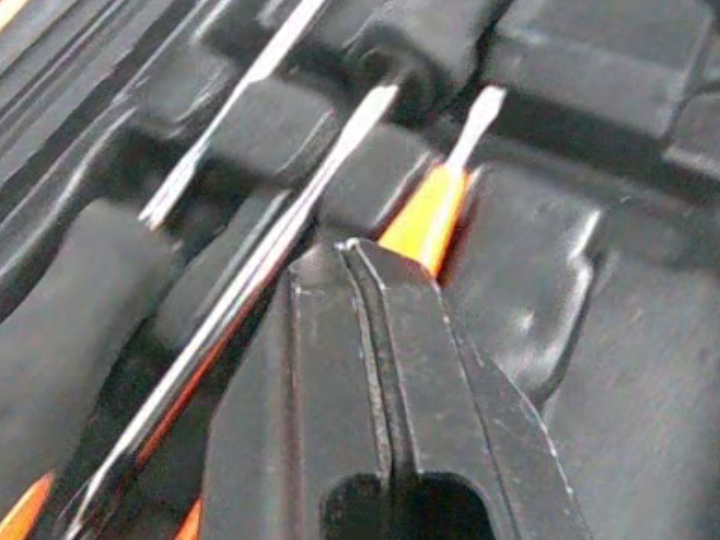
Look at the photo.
depth of the slim red screwdriver seen at <427, 216> - 11.3 cm
the spot at <691, 327> depth value - 11.9 cm
the spot at <698, 128> distance from lens - 13.4 cm
the spot at <325, 450> depth (from camera) - 6.4 cm
the slim red screwdriver seen at <427, 216> to the spot at <485, 60> straight line - 4.0 cm
the spot at <485, 60> depth value - 13.6 cm
camera-to-spot at <238, 290> distance - 11.3 cm
range to the spot at <236, 86> - 13.1 cm
